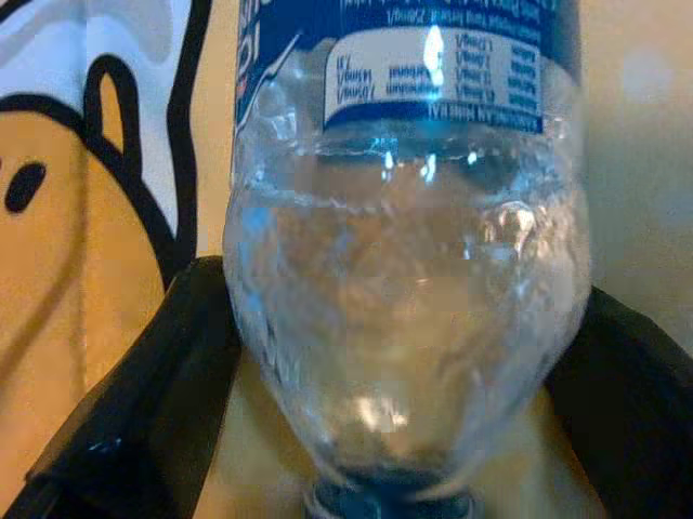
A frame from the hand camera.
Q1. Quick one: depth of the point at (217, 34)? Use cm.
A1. It's about 10.7 cm away.

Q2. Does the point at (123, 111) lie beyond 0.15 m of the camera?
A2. no

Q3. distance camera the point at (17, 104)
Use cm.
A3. It's roughly 11.0 cm from the lens.

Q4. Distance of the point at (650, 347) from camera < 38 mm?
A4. no

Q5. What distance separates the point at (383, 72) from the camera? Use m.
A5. 0.062 m, roughly.

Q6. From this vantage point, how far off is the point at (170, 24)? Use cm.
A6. 10.9 cm or so.

